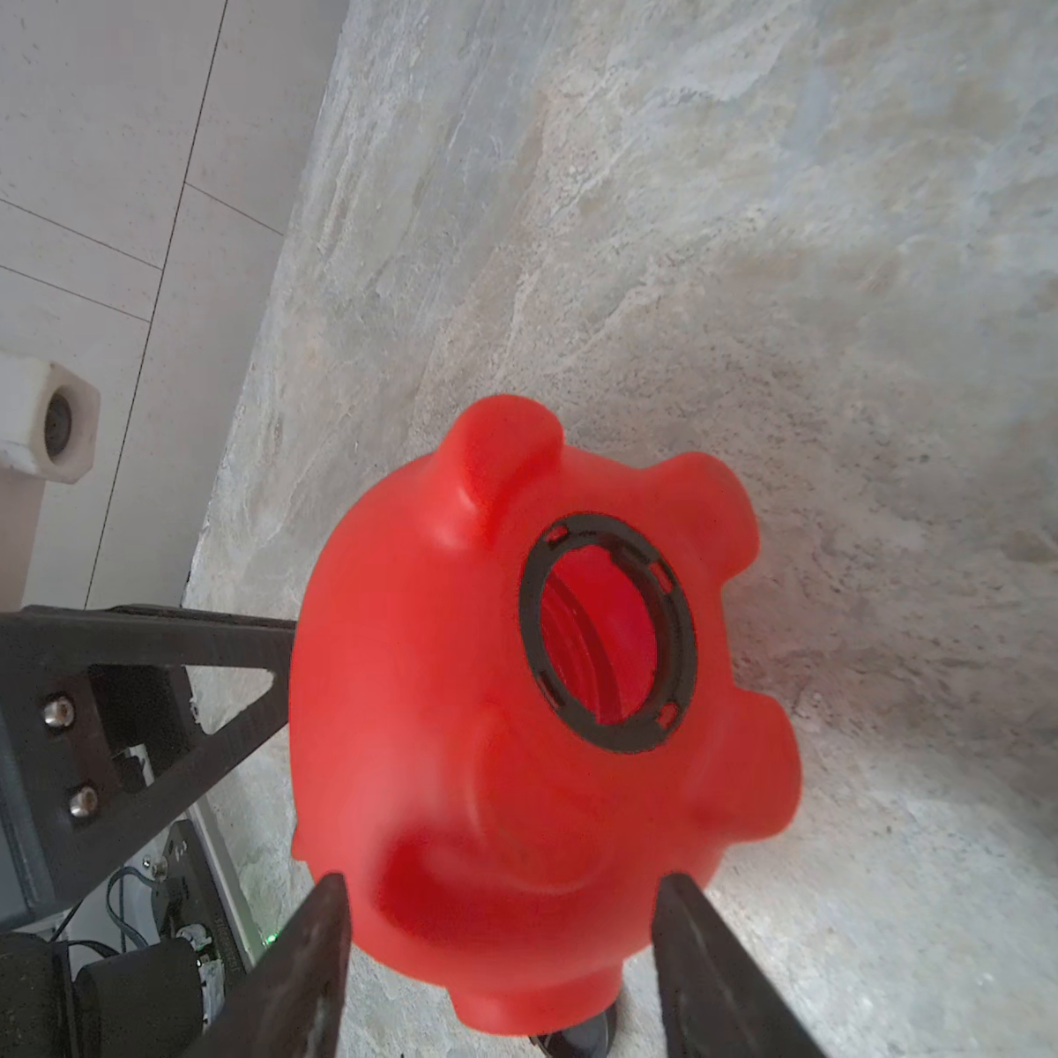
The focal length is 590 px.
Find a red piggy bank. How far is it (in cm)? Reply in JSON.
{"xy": [537, 755], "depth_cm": 9.2}
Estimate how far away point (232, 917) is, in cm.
34.9
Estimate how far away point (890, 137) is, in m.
0.15
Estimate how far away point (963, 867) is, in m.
0.13
